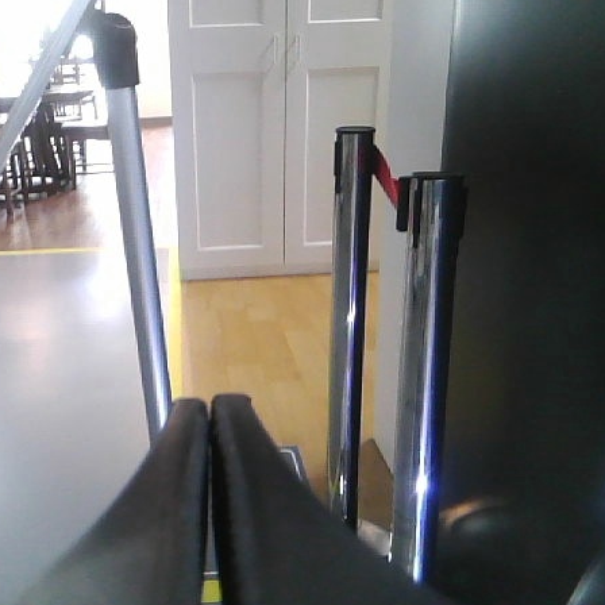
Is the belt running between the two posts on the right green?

No, that belt is red.

How far must the end effector move forward until its tips are level with the silver pole at x=145, y=288, in m? Round it.

The approach-axis offset between the TCP and the silver pole at x=145, y=288 is 0.37m.

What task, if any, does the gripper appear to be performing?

No clear task; its jaws appear closed and empty.

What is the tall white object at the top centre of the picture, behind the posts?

A cabinet with panelled double doors.

Which direction, left or right, aligns the end effector with the silver pole at x=145, y=288?

To line up with the silver pole at x=145, y=288, the gripper must shift left.

